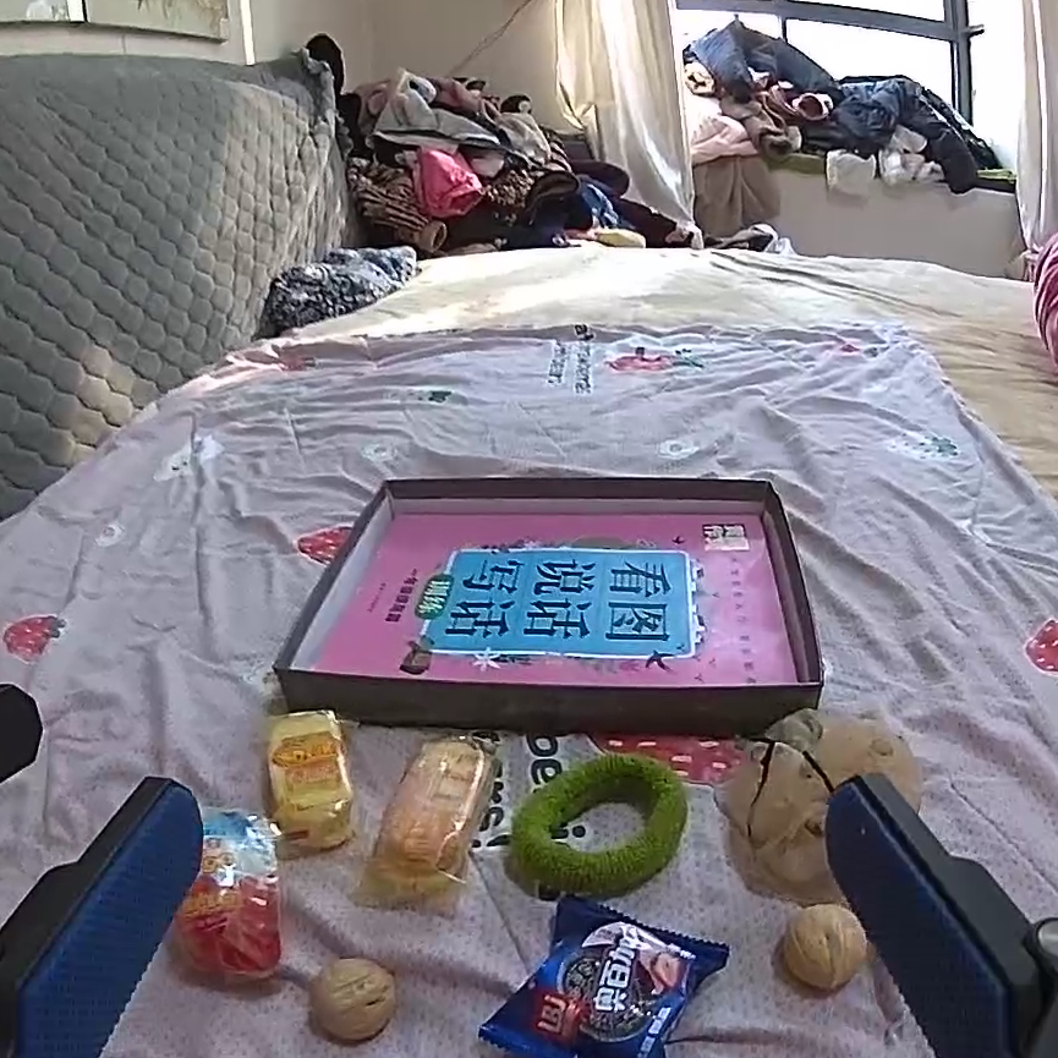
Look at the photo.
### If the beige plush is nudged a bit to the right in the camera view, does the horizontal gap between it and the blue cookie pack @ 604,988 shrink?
no

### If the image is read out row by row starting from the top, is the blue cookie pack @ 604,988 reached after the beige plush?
yes

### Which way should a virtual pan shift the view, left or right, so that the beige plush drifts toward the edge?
left

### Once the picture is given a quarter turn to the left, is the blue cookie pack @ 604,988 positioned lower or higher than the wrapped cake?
higher

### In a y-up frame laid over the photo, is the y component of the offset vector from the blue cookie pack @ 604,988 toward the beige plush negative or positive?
positive

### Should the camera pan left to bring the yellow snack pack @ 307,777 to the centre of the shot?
yes

